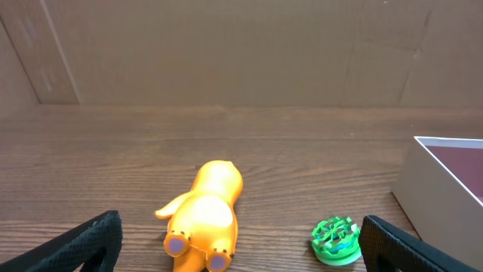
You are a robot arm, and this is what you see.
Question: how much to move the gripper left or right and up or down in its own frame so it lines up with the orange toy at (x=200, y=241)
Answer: 0.037 metres to the left; 0.107 metres down

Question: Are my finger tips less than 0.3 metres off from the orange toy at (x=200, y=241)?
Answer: yep

